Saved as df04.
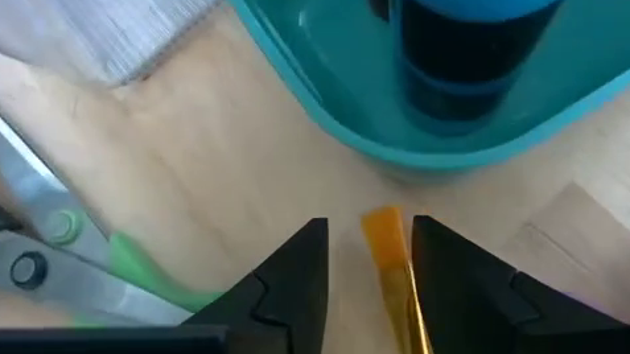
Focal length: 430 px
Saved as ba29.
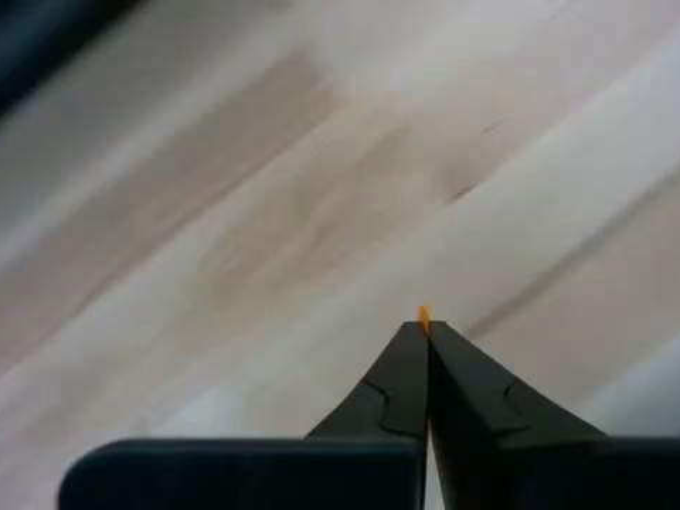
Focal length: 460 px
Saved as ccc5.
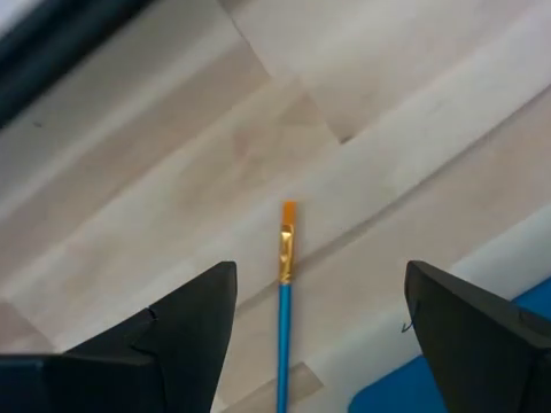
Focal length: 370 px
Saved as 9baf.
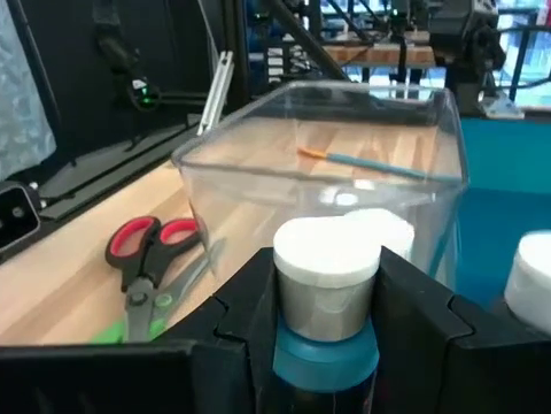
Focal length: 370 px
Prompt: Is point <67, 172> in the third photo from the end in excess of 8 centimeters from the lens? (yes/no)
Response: Yes

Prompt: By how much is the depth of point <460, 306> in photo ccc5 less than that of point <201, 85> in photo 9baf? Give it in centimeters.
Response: 351.5 centimeters

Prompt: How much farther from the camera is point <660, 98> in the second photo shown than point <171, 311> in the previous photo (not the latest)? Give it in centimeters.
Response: 5.6 centimeters

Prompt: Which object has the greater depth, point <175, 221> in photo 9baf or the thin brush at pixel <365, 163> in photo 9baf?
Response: The thin brush at pixel <365, 163> in photo 9baf

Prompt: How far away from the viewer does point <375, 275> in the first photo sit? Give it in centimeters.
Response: 12.4 centimeters

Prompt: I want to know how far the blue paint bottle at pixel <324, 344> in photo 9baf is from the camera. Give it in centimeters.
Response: 9.1 centimeters

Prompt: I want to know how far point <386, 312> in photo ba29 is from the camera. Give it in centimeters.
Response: 14.4 centimeters

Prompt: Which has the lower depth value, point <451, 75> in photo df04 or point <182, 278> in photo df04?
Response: Point <451, 75> in photo df04

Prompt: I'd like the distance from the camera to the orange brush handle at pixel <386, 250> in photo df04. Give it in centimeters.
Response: 12.4 centimeters

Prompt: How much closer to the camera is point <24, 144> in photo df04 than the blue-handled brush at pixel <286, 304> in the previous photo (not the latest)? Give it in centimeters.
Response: 3.4 centimeters

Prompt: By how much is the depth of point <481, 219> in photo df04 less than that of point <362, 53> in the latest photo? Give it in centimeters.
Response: 131.9 centimeters

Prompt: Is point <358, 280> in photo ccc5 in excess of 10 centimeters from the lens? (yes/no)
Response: Yes

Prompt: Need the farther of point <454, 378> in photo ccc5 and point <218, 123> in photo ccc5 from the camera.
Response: Point <218, 123> in photo ccc5

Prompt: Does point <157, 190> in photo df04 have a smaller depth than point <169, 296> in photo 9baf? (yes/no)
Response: Yes

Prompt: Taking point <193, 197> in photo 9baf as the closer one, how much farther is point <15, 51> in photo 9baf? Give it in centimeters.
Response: 201.3 centimeters

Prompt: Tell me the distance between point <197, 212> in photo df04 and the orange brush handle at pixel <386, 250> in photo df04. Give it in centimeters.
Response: 6.1 centimeters

